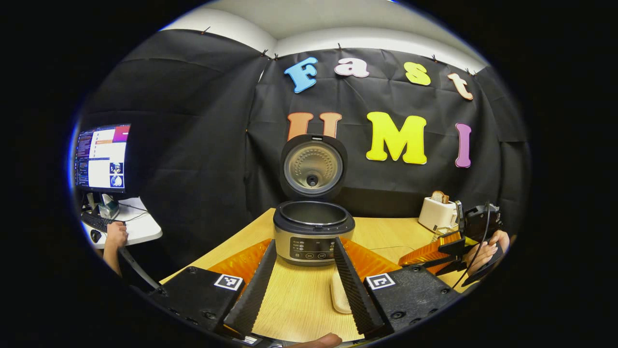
Camera distance of point <259, 197> in cm? Number only.
89.1
Find which of the rice cooker at <314, 233> and the white toaster at <436, 213> lies farther from the camera.
white toaster
Using depth, how far is the rice cooker at <314, 233> from point <332, 81> in cm? Number only.
91.8
how far is the white toaster at <436, 213> from point <361, 269> in real life
Report lengths in cm. Number only.
67.3
What's the distance between point <216, 250> and point <218, 95> in cm? Number only.
88.4
need distance point <328, 181> to point <277, 276>
Report lengths in cm. Number only.
35.3
